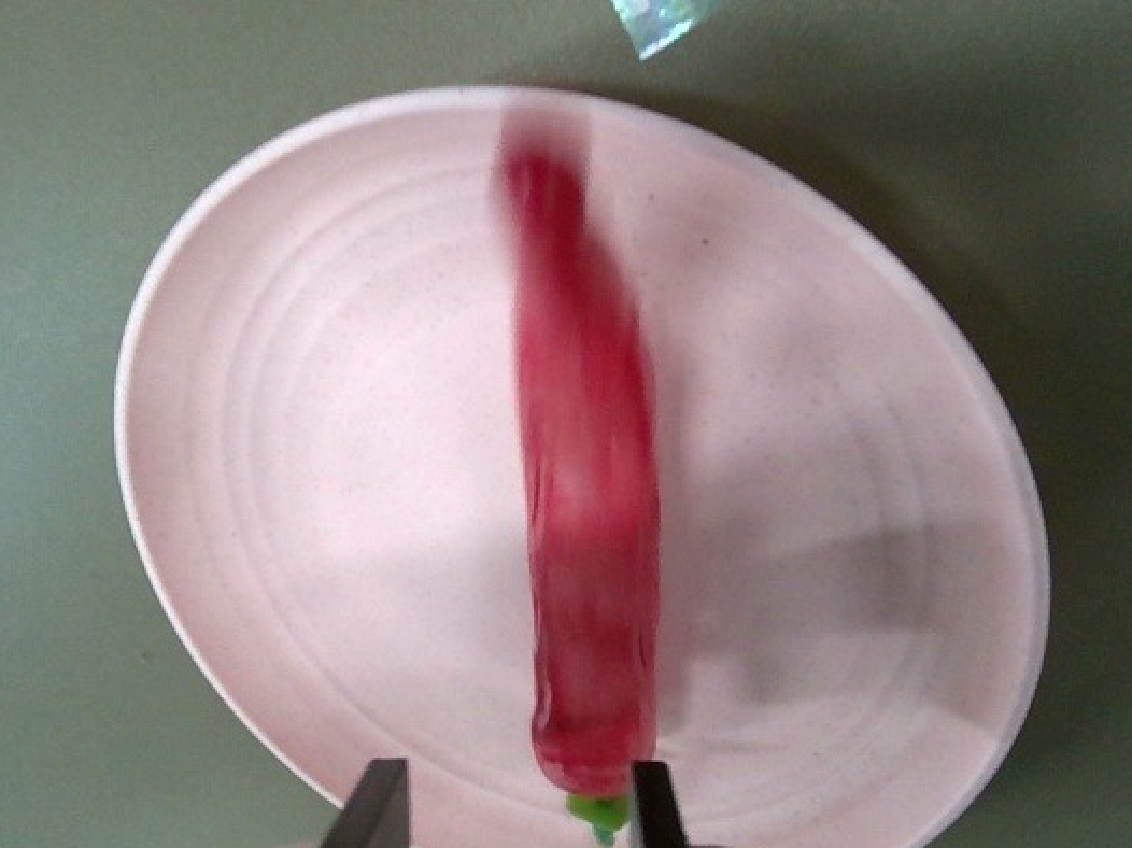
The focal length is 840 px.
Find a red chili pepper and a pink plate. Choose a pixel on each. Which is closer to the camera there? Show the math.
Red chili pepper: at (577, 343), depth ≈ 14.6 cm
Pink plate: at (319, 433), depth ≈ 19.1 cm
Compare the depths: 14.6 < 19.1
Closer: red chili pepper
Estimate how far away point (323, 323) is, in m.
0.176
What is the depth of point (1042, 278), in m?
0.139
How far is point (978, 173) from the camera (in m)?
0.134
